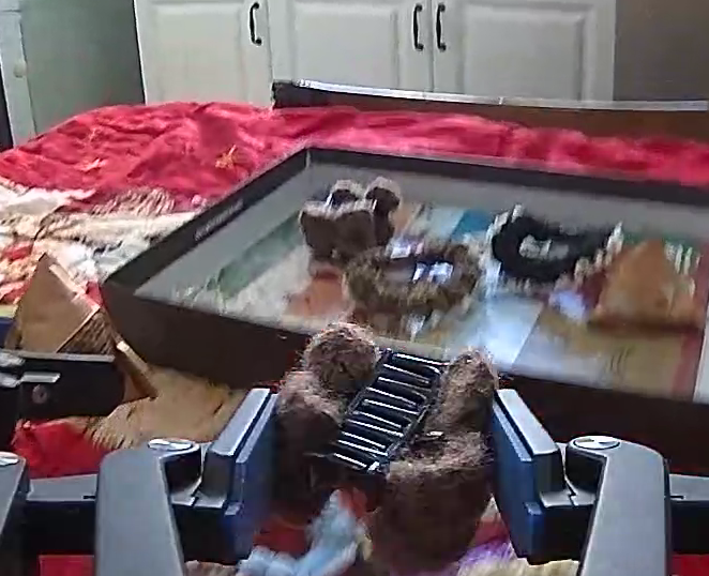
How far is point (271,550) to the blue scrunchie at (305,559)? The distance of point (271,550) from the blue scrunchie at (305,559) is about 15 millimetres.
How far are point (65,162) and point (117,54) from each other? Between point (65,162) and point (117,54), the distance is 1796 millimetres.
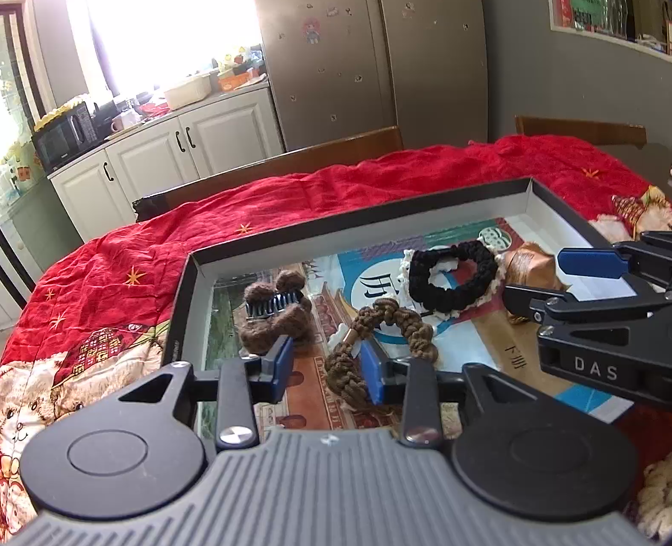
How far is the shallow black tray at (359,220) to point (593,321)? The distance of the shallow black tray at (359,220) from point (593,321) is about 187 millimetres.
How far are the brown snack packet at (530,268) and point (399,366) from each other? Between the brown snack packet at (530,268) and point (399,366), the distance is 127 millimetres.
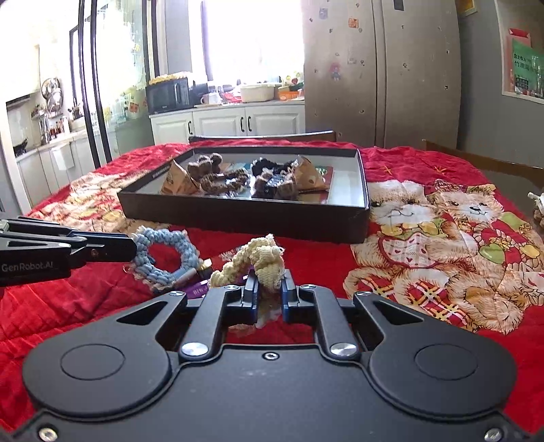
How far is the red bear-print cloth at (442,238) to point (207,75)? The distance of the red bear-print cloth at (442,238) from point (207,75) is about 2402 millimetres.
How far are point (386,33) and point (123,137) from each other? Between point (386,33) and point (123,137), the distance is 2081 millimetres.
